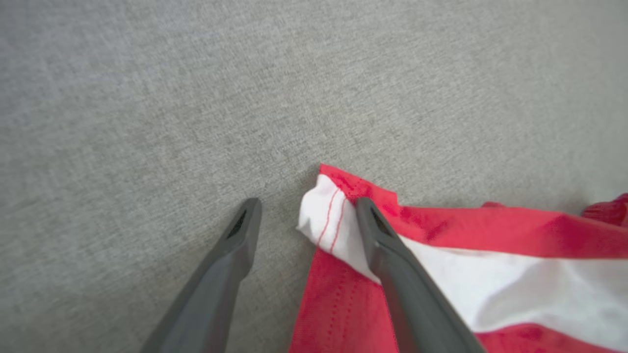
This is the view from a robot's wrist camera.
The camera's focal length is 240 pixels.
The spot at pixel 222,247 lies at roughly 7.6 cm from the camera.
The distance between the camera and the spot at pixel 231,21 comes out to 9.3 cm.
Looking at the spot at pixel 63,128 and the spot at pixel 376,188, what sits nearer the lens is the spot at pixel 63,128.
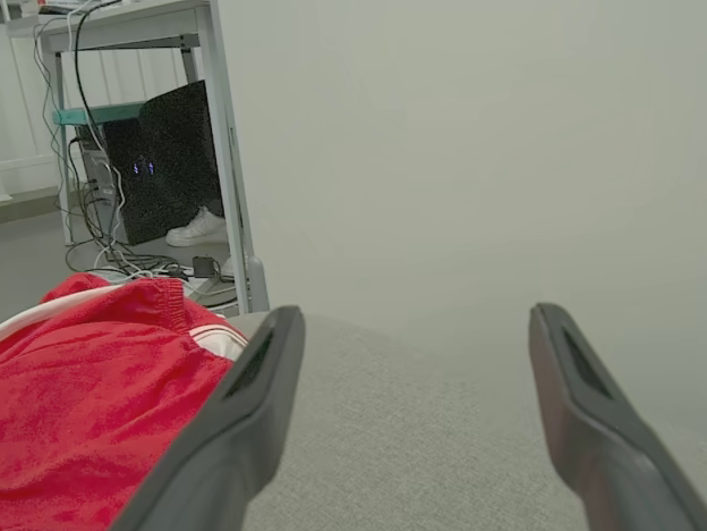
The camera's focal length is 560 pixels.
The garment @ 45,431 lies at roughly 34.9 cm from the camera.
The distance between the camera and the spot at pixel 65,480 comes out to 32.0 cm.
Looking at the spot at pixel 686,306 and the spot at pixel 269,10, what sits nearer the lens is the spot at pixel 686,306.
